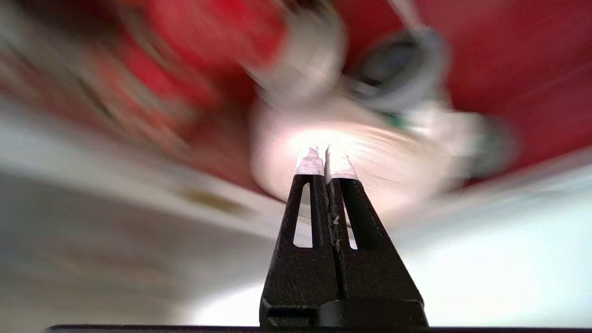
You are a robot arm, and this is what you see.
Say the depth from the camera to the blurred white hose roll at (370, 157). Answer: 37.9cm
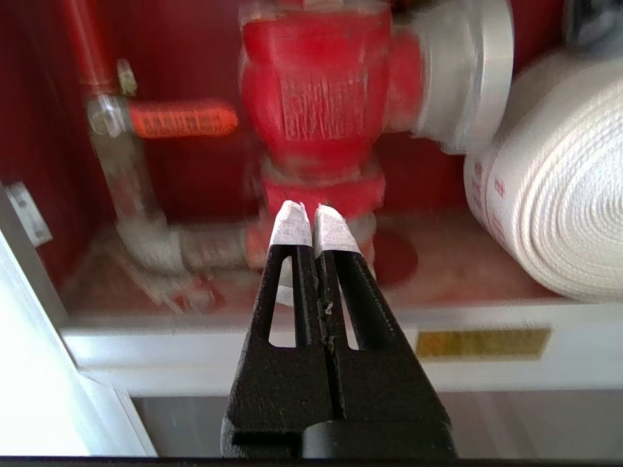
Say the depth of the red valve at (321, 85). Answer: 24.8cm
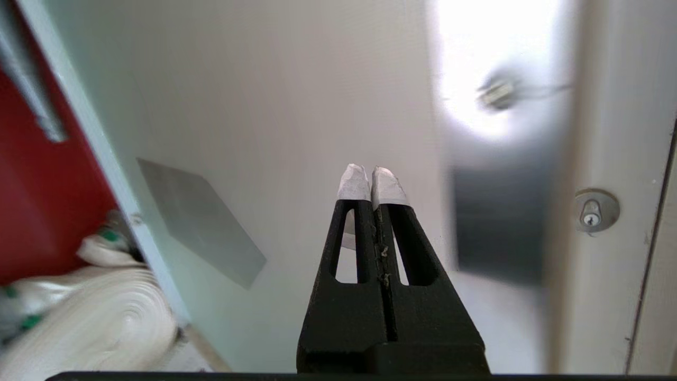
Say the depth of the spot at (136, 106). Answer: 41.2cm
